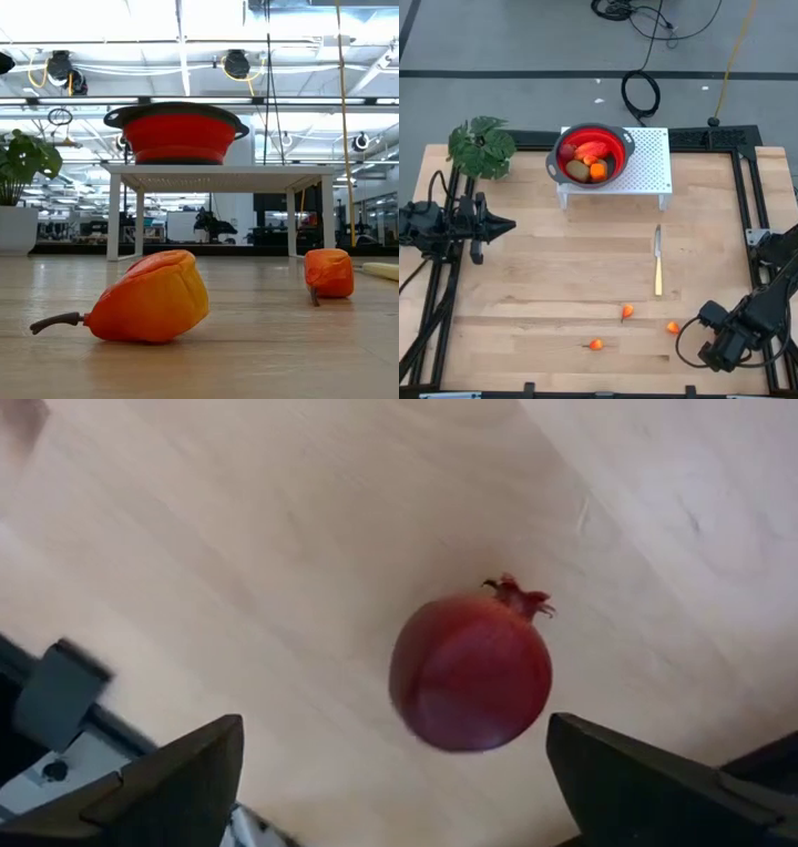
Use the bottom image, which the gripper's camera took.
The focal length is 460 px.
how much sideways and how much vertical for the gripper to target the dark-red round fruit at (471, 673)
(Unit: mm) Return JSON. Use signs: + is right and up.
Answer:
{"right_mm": 21, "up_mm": 9}
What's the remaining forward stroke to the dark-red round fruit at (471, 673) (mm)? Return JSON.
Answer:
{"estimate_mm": 15}
